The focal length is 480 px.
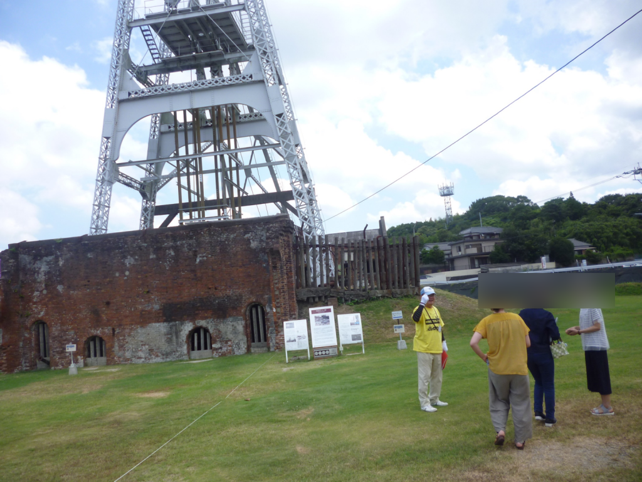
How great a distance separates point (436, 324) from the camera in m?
6.74

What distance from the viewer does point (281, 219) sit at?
15.3 metres

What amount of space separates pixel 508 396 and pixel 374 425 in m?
1.78

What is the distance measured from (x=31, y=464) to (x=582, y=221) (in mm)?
61144

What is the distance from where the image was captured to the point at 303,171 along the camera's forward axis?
20922 millimetres

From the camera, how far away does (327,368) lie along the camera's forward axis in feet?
35.0

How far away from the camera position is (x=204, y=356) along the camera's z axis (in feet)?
50.2

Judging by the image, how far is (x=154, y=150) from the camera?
1089 inches

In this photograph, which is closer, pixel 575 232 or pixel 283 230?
pixel 283 230

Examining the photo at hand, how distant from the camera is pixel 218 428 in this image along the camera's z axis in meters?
6.55

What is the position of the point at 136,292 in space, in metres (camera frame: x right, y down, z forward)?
(-5.98, 1.66, 15.63)

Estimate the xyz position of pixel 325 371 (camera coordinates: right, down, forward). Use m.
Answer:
(0.09, 2.80, 10.37)

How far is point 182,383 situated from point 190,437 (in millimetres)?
4856

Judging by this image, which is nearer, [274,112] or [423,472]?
[423,472]

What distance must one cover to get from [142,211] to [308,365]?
1894cm

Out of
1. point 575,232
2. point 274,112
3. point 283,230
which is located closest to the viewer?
point 283,230

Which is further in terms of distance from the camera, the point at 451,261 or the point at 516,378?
the point at 451,261

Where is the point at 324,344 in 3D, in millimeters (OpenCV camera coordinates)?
(87, 2617, 12211)

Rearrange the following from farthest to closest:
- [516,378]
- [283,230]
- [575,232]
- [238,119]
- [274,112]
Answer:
1. [575,232]
2. [238,119]
3. [274,112]
4. [283,230]
5. [516,378]

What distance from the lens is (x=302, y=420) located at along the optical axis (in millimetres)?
6605

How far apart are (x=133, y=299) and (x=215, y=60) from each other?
16.2 m

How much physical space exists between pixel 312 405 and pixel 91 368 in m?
10.7

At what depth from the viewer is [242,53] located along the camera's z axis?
25.3m
